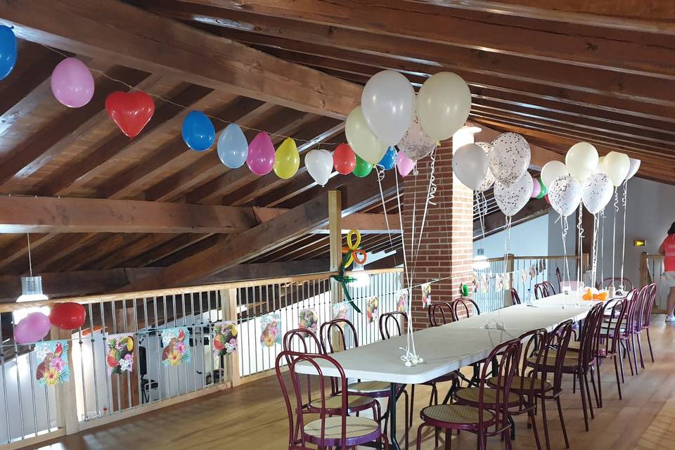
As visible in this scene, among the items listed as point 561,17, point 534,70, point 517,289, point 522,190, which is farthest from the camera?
point 517,289

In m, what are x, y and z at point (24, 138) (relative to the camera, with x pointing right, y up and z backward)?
(-2.86, 0.79, -5.20)

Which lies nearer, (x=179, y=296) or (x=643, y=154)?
(x=643, y=154)

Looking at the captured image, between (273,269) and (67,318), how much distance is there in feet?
23.7

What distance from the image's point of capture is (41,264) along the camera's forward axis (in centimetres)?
797

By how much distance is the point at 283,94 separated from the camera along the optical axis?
4.78 m

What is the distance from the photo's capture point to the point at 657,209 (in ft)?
38.5

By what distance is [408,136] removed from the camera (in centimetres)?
395

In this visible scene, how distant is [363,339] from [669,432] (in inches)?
217

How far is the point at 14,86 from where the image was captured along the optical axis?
4496 millimetres

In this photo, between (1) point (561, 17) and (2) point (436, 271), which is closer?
(1) point (561, 17)

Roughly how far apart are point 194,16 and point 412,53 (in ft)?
4.80

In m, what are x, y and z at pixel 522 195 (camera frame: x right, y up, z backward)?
(1.77, 0.29, -5.47)

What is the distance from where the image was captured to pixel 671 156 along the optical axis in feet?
20.0

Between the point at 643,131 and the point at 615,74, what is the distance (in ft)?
6.36

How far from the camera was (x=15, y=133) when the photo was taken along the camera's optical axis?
5070 millimetres

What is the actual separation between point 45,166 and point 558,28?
5.01m

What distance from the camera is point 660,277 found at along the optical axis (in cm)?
1108

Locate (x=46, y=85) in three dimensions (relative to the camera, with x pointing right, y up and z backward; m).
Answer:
(-2.29, 1.10, -4.48)

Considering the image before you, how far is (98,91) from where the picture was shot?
4910 millimetres

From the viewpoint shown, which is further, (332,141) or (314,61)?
(332,141)

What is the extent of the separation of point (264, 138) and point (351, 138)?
1.45m

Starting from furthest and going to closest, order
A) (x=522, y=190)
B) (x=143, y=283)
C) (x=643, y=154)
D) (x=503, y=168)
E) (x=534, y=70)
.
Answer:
(x=143, y=283) → (x=643, y=154) → (x=522, y=190) → (x=503, y=168) → (x=534, y=70)
